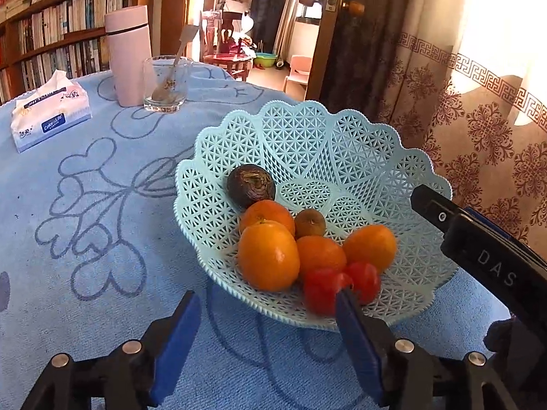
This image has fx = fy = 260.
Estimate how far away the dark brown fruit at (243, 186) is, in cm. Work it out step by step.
Actual size ≈ 3.7 cm
Endpoints: (227, 191), (272, 178)
Size in pixels = √((272 − 227)² + (191 − 178)²) = 47 px
Depth = focal length × actual size ÷ size in pixels = 260 × 3.7 ÷ 47 = 20.5 cm
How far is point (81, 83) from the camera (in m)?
0.345
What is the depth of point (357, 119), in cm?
23.6
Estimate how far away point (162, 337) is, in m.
0.079
